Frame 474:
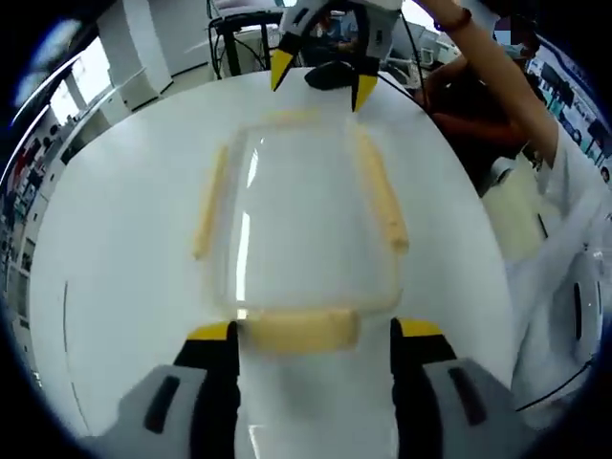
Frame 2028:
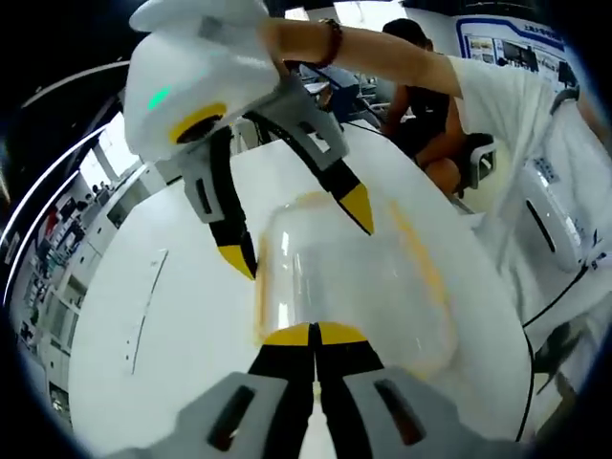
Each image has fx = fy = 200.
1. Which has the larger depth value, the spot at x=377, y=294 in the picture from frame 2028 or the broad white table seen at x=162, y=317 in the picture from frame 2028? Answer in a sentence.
It's the broad white table seen at x=162, y=317 in the picture from frame 2028.
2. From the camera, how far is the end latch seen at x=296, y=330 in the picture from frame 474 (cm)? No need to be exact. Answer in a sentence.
It's about 11 centimetres away.
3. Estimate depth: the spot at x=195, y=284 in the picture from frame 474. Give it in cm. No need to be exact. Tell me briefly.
Looks like 13 centimetres.
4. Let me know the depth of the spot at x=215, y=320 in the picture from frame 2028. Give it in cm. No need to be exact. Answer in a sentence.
I'd estimate 22 centimetres.
